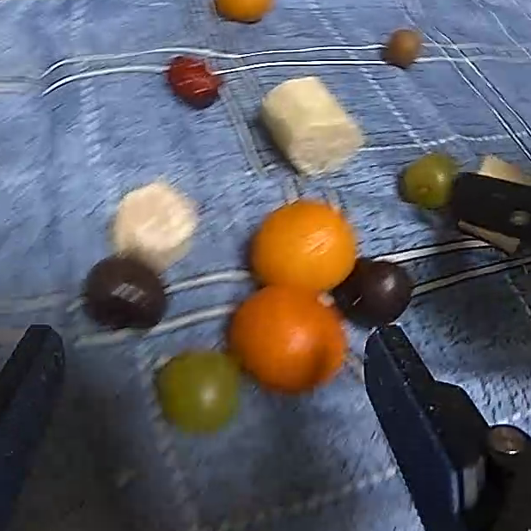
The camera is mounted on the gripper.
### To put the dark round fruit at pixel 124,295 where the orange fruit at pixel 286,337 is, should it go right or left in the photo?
right

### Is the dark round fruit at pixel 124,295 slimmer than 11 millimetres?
nope

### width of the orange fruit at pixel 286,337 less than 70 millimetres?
yep

